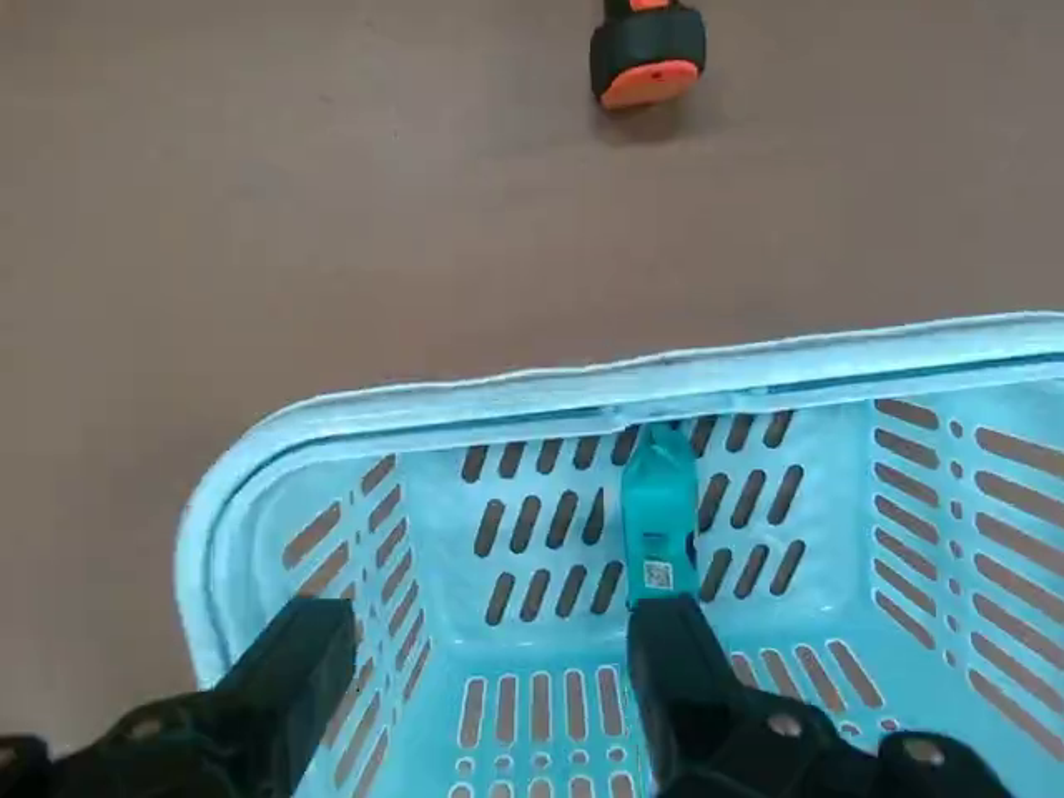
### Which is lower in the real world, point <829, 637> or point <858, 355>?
point <829, 637>

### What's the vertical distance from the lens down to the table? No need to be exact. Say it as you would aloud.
three hundred fifty-nine millimetres

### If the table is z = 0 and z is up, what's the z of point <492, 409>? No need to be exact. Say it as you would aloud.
one hundred eighty-one millimetres

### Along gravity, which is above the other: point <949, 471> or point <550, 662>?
point <949, 471>

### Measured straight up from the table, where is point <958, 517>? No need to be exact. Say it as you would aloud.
eighty-eight millimetres

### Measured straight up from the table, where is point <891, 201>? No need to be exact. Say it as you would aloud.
zero millimetres

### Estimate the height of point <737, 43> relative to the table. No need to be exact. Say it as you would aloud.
zero millimetres

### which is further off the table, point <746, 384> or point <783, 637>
point <746, 384>

